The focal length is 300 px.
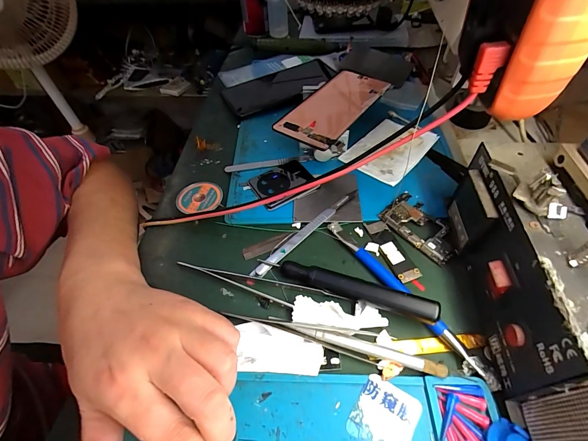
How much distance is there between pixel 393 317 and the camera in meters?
0.228

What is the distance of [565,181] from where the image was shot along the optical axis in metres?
0.202

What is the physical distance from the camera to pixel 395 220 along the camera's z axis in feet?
0.956

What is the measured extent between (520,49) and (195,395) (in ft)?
0.766

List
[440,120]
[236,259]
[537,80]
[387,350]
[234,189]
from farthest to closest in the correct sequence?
[234,189]
[236,259]
[387,350]
[440,120]
[537,80]

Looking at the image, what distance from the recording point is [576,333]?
14.3 centimetres

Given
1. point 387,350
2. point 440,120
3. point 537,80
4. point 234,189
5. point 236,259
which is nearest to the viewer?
point 537,80

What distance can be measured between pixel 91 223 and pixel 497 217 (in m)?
0.323

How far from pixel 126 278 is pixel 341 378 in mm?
172

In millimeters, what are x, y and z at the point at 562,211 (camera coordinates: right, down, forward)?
(158, -6, 180)

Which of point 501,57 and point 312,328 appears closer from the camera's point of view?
point 501,57

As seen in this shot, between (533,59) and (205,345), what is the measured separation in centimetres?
22.8

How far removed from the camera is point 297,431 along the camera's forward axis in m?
0.193

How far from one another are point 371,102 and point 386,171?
9.2 cm

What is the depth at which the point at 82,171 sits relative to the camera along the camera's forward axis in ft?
1.015

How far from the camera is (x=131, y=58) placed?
969mm

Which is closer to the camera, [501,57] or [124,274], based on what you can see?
[501,57]

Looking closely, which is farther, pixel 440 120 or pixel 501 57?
pixel 440 120

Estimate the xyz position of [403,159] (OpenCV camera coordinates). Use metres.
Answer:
(0.123, -0.069, 0.343)

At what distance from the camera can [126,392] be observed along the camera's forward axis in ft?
0.535

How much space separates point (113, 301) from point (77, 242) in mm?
78

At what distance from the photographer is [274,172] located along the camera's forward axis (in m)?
0.336

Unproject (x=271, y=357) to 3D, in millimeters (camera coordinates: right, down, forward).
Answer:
(-16, 98, 218)
